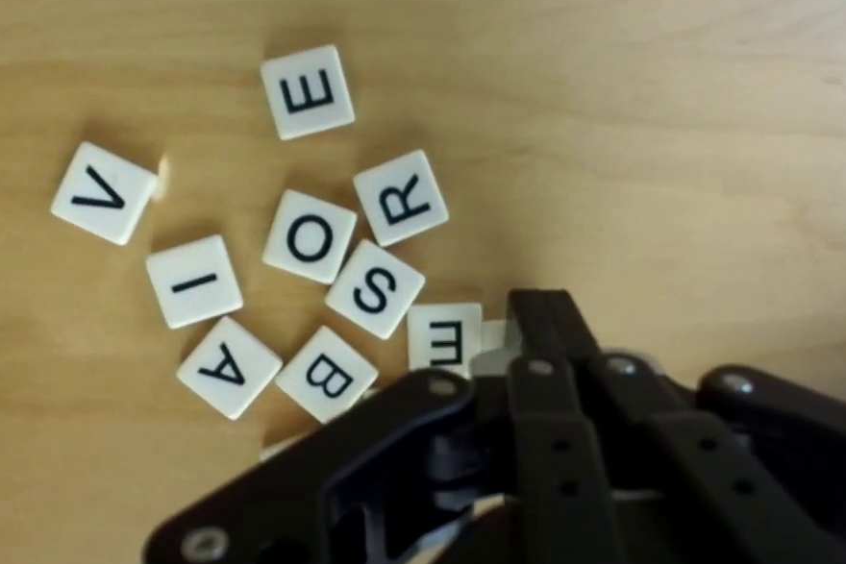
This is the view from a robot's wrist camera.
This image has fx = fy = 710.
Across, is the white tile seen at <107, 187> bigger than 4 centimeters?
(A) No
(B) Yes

(A)

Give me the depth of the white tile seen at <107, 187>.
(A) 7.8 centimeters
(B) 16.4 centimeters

(B)

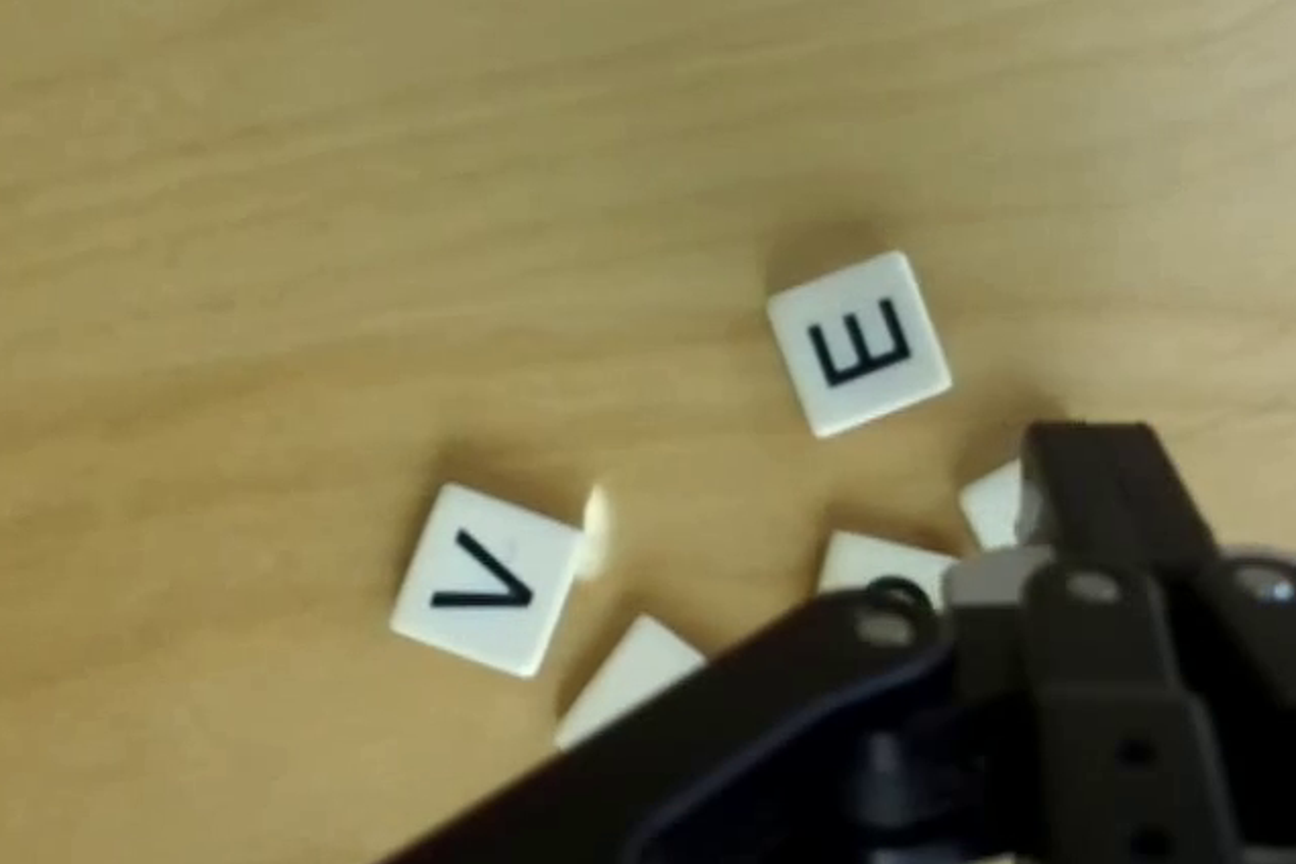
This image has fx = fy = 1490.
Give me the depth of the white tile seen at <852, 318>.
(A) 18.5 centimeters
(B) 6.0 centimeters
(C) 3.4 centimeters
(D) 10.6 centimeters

(A)

